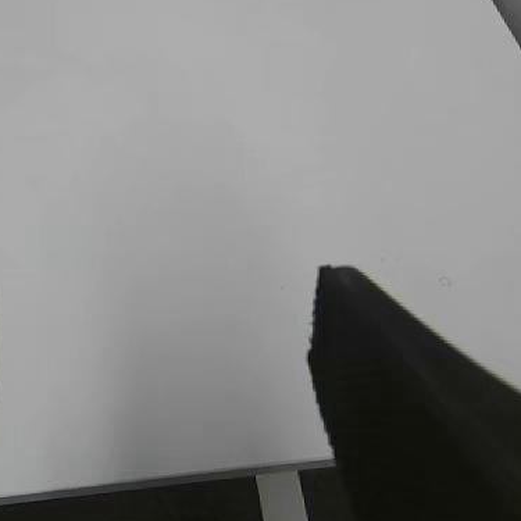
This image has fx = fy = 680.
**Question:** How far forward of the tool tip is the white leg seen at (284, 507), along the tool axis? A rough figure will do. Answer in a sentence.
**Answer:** Along the tool axis, the white leg seen at (284, 507) sits beyond the tool tip by 5 in.

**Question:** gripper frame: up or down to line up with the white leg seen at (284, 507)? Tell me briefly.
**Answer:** Go down.

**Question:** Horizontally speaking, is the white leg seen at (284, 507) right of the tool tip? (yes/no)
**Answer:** Yes.

